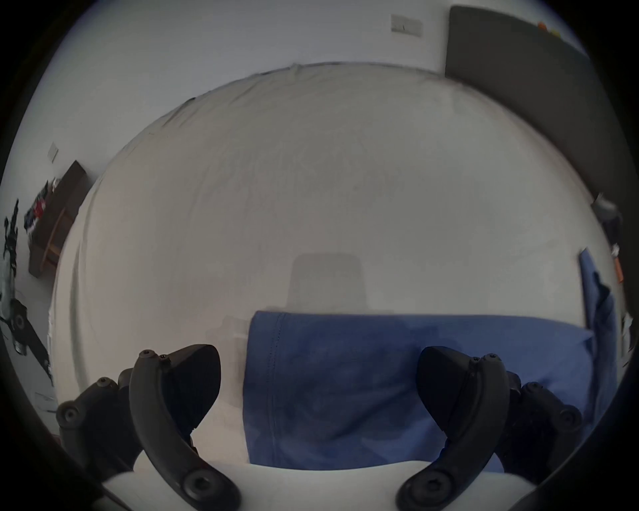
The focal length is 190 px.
Operator: Tell me how far into the scene the surface at (382, 190) sits, measured from the camera. Round it.
Robot: 15 cm.
Operator: Tell me how far into the scene the surface at (465, 336) sits, measured from the camera. Round it.
Robot: 9 cm.
Operator: Tell me how far into the scene the surface at (398, 408) sits, measured from the camera. Round it.
Robot: 8 cm.
Operator: Tell me how far into the scene the surface at (239, 138) sits, measured from the camera. Round it.
Robot: 22 cm.
Operator: Tell me how far into the scene the surface at (471, 304) sits, measured from the camera. Round it.
Robot: 10 cm.
Operator: Tell me how far into the scene the surface at (452, 145) sits, measured from the camera. Round it.
Robot: 18 cm.
Operator: distance from camera to the surface at (257, 253)? Round it.
Robot: 13 cm.
Operator: Work out how far the surface at (465, 336) is from the surface at (382, 190). Round it.
Robot: 13 cm.
